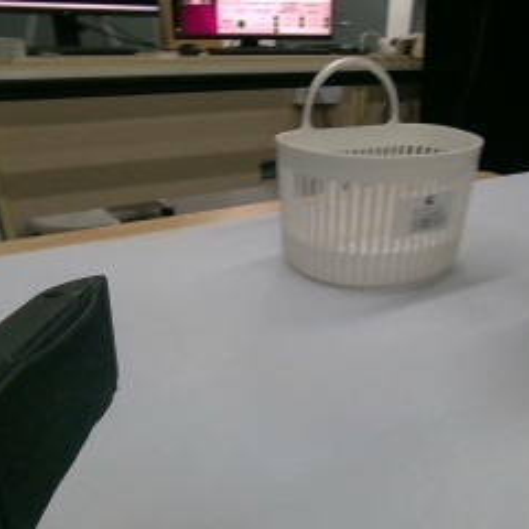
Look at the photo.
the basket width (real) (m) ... 0.144
